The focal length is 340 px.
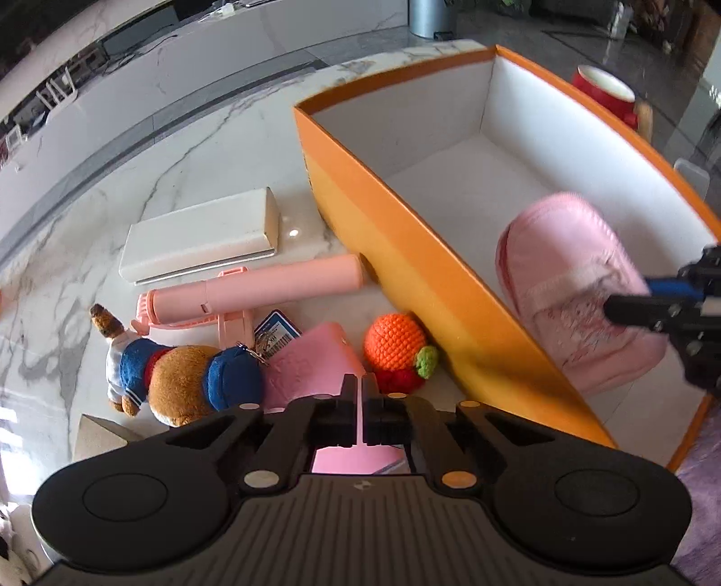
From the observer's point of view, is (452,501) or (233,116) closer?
(452,501)

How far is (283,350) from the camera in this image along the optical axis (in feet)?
0.682

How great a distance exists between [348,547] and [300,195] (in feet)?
0.963

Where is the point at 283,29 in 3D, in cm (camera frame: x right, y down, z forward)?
(-35.3, -123.3, 112.4)

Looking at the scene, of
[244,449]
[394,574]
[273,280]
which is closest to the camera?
[394,574]

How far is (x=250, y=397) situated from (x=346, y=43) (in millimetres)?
1662

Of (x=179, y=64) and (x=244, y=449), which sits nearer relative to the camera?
(x=244, y=449)

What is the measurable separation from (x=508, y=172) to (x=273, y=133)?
0.260 meters

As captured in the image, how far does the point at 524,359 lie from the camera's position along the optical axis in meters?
0.131

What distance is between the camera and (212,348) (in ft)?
0.644

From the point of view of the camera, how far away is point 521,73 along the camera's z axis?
242 millimetres

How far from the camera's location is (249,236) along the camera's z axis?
0.803ft

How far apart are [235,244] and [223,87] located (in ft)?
4.422

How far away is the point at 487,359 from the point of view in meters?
0.160

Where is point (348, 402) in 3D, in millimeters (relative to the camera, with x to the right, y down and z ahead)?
(-4, 33, 108)

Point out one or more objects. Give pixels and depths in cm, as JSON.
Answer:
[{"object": "plush bear", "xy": [180, 374], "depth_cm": 17.4}, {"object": "white flat box", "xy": [203, 235], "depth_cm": 24.9}, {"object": "open orange box", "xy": [406, 235], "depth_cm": 16.4}, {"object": "flat pink case", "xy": [311, 361], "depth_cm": 20.0}, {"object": "pink folding fan", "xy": [253, 293], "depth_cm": 21.8}]

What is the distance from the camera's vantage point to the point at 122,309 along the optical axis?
26.0 centimetres

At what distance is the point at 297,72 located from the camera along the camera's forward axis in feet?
3.734
